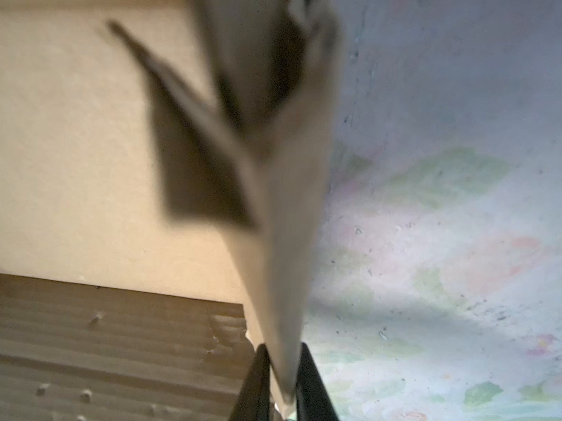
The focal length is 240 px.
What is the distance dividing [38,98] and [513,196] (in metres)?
0.203

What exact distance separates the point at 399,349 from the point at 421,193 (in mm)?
136

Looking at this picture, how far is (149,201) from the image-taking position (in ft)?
0.391

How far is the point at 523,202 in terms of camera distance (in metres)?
0.109

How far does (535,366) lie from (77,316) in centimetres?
34.1

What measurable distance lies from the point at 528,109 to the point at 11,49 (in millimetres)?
185

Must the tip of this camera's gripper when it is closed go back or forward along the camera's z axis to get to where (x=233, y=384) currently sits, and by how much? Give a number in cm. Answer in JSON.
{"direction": "forward", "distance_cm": 4.8}

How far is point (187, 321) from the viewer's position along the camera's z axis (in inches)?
6.28

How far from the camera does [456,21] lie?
0.258 ft

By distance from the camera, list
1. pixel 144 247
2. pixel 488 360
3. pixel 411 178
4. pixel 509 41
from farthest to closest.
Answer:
pixel 488 360
pixel 144 247
pixel 411 178
pixel 509 41

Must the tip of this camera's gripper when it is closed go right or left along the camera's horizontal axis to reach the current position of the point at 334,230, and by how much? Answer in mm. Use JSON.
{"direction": "right", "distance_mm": 31}

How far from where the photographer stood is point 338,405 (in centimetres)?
26.1

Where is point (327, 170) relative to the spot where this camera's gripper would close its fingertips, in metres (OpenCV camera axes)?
(0.023, -0.071, 0.018)

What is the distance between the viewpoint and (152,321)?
0.159m

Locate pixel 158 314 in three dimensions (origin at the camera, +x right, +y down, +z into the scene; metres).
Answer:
(-0.085, 0.068, 0.162)

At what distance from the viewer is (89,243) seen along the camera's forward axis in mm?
147

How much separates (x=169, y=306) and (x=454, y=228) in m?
0.181

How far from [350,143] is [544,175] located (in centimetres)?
8.3

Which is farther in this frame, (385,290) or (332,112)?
(385,290)

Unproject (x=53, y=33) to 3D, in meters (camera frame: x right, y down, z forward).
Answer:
(-0.074, -0.054, 0.079)

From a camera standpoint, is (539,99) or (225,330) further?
(225,330)

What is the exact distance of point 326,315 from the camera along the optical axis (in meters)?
0.169

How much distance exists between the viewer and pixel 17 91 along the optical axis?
0.309 feet

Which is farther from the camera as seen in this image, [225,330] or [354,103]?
[225,330]

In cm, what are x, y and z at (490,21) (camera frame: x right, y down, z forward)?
(6.6, -5.6, 7.8)

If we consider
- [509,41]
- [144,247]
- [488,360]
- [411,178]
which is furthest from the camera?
[488,360]

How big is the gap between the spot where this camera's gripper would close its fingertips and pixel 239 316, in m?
0.077
